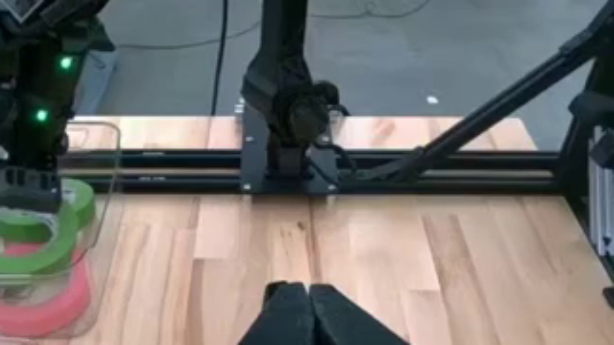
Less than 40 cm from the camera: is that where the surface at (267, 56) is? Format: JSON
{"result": false}
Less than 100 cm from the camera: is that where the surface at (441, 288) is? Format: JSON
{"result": true}
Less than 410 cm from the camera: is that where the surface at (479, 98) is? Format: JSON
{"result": true}
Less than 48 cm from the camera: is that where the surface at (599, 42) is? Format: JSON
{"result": false}
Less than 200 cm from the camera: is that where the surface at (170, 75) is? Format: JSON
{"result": false}
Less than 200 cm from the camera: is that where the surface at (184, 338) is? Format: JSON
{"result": true}
